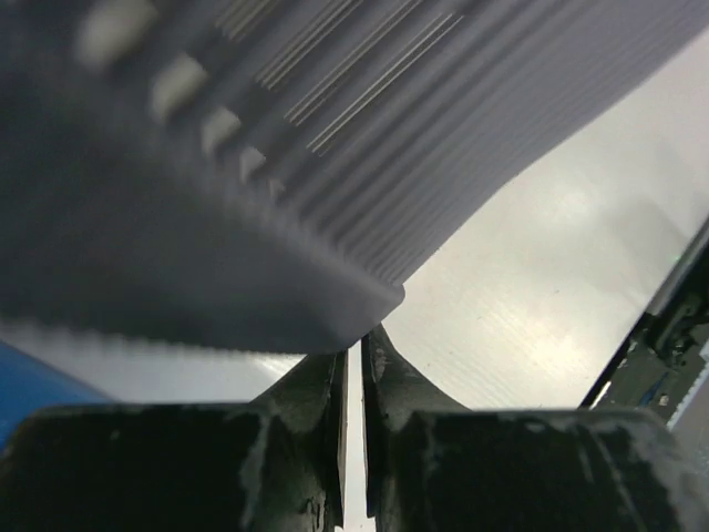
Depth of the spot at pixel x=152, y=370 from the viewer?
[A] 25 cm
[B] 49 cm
A

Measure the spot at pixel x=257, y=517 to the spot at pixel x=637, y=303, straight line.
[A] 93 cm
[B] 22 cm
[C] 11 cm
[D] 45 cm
D

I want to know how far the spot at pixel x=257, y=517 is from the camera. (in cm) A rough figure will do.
3 cm.

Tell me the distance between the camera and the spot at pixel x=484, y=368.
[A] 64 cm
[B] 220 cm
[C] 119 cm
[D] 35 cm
D

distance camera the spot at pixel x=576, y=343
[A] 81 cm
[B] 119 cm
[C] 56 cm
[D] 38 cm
D

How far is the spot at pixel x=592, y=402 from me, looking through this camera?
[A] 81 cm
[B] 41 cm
B

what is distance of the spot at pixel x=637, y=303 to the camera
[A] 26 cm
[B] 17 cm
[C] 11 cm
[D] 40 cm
D

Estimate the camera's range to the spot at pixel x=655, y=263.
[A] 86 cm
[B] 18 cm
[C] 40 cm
C

